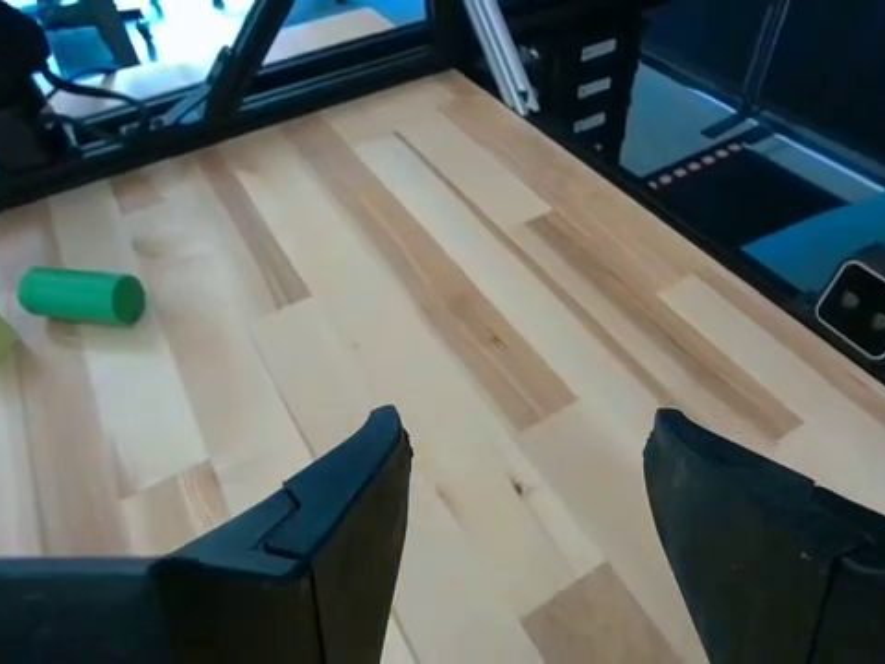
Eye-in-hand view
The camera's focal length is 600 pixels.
The distance between the lens and the dark green cylinder at x=78, y=296 is 34.3cm.
A gripper closing on the dark green cylinder at x=78, y=296 needs an opening of about 2.9cm.
